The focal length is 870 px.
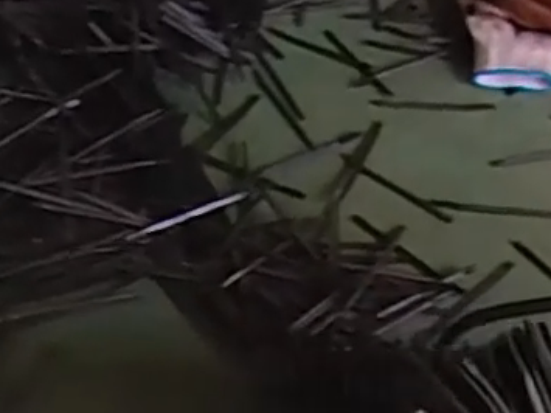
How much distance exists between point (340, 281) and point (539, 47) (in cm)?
32.1

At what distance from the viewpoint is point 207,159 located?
0.699 metres

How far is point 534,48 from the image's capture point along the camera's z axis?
76.7cm

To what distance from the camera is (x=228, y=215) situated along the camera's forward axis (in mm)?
650

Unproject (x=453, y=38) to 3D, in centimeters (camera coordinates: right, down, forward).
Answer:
(16.3, -15.4, 79.1)

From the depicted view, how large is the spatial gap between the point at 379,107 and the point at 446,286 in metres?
0.189

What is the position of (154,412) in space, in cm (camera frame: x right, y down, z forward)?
(-7.5, 12.9, 54.5)

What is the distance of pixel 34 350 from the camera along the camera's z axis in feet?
1.909

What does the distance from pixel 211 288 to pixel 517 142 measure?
0.295 m

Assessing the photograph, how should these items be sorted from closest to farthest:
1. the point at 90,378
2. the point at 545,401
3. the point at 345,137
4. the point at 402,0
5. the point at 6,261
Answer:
1. the point at 545,401
2. the point at 90,378
3. the point at 6,261
4. the point at 345,137
5. the point at 402,0

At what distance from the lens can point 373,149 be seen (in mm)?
709

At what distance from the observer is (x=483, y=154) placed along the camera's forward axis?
71.5 cm

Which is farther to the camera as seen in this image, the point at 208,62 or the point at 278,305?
the point at 208,62

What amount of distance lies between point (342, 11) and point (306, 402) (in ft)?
1.454

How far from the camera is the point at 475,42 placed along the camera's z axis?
768mm

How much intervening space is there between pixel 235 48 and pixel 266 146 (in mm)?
125

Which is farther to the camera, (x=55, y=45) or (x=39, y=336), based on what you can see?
(x=55, y=45)

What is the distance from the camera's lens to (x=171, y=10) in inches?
29.80

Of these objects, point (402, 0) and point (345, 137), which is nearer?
point (345, 137)

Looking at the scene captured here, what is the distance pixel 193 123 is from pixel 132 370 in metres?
0.238

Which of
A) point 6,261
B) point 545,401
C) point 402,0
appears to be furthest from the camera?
point 402,0

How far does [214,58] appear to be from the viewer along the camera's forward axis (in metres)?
0.772

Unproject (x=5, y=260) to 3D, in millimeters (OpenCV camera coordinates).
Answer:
(-194, 39, 634)
